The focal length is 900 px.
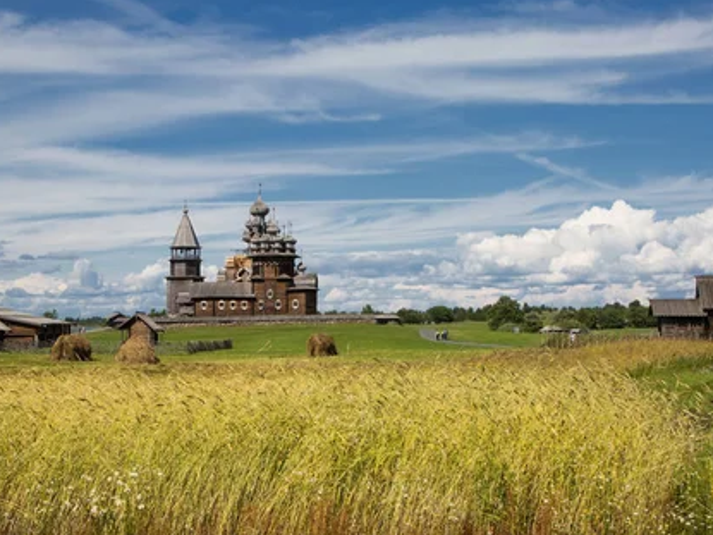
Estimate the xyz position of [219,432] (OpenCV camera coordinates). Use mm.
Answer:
(-1799, 2159, 11734)

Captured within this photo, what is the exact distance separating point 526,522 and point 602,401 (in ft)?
12.9

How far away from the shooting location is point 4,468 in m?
11.1

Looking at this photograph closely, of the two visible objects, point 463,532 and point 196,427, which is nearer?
point 463,532

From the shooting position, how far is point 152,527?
10256 millimetres

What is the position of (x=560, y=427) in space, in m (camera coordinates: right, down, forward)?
(2.69, 2.10, 11.89)

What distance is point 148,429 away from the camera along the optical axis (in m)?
12.1

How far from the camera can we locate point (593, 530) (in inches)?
400

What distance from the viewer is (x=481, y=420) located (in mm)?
12009

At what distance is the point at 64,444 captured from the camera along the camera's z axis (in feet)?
37.6

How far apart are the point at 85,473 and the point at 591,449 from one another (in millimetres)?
6260

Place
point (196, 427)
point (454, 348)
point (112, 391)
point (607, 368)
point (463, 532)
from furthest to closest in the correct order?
point (454, 348) > point (607, 368) > point (112, 391) > point (196, 427) > point (463, 532)

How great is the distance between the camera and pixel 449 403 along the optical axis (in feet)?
42.6

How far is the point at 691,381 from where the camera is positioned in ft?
79.4

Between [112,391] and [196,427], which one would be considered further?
[112,391]

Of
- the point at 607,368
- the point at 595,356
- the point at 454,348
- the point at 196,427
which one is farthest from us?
the point at 454,348

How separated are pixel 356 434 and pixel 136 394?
14.1 ft

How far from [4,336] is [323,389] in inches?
2450

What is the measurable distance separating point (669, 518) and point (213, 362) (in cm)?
3099

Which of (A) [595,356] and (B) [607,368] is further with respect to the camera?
(A) [595,356]

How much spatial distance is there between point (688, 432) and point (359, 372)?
20.9 feet

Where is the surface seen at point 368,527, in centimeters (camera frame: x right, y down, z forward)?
(14, 295, 1021)

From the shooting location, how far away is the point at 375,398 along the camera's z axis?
44.1 feet
